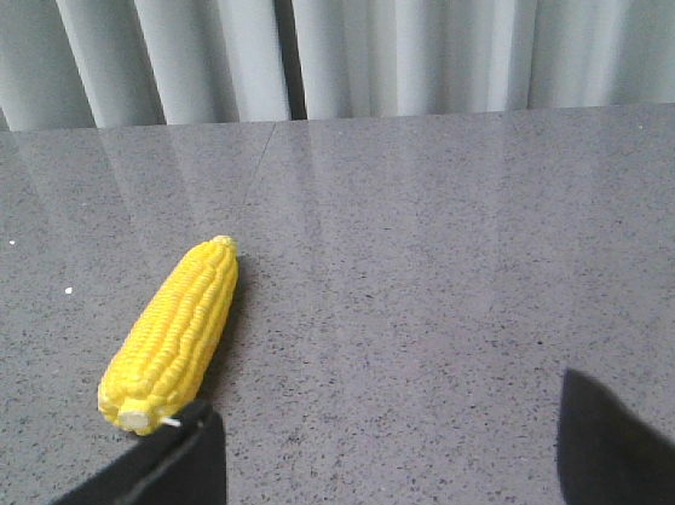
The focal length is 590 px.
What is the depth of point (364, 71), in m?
0.72
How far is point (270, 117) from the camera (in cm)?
73.1
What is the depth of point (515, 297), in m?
0.43
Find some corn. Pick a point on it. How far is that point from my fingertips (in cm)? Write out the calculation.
Where the fingertips would meet: at (398, 439), depth ≈ 11.7 cm
Corn: at (154, 375), depth ≈ 31.6 cm
Ahead = object depth - fingertip depth = 31.6 - 11.7 = 19.9 cm
Right of the fingertips ≈ -12.4 cm
Down from the fingertips ≈ 2.1 cm
Total distance = sqrt(ahead^2 + right^2 + down^2) = sqrt(19.9^2 + (-12.4)^2 + 2.1^2) = 23.5 cm
